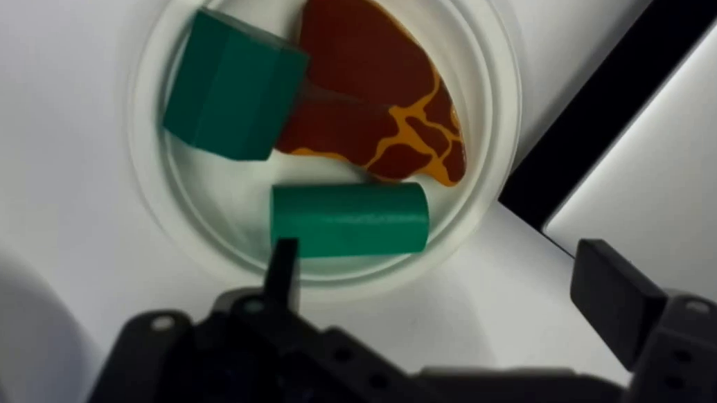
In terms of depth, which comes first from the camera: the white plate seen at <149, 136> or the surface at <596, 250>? surface at <596, 250>
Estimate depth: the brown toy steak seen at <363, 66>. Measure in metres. 0.196
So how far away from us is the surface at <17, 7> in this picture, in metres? 0.167
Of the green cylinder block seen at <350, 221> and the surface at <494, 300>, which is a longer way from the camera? surface at <494, 300>
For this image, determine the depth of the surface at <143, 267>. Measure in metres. 0.210
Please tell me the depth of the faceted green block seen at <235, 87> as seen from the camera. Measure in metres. 0.165
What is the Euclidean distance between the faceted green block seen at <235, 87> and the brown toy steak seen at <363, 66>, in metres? 0.054
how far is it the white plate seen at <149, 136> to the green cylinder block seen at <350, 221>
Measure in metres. 0.082
